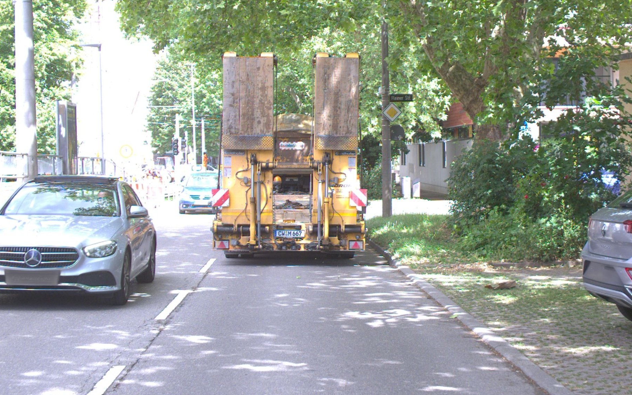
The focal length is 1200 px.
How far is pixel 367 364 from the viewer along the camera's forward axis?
9915mm

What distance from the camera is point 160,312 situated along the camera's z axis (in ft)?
44.6

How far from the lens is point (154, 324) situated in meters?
12.5

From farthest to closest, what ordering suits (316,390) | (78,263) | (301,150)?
(301,150), (78,263), (316,390)

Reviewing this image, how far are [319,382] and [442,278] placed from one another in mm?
8859

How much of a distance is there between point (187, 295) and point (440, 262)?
5565 mm

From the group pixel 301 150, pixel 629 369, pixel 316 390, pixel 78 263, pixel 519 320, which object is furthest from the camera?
pixel 301 150

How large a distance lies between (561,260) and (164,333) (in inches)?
338

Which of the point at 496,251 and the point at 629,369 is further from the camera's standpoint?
the point at 496,251

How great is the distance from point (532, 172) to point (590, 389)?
14661 mm

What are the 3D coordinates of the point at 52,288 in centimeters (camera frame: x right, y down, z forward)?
(-302, 103, 1366)

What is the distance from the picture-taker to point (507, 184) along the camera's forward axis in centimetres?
2239

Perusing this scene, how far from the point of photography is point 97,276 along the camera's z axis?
13.6 metres

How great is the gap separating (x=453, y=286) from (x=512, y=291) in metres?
1.39

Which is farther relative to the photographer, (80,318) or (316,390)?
(80,318)

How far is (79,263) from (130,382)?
4.88 m

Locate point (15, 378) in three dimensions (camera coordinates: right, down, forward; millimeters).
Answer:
(-2282, 1363, 9075)

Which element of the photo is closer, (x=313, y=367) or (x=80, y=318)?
(x=313, y=367)

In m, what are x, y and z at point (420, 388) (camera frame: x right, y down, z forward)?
(0.77, 1.41, 8.87)

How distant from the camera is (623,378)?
9.12 m

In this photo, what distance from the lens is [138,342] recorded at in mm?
11209

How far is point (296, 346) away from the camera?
10953 millimetres

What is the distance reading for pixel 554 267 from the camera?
1847 centimetres
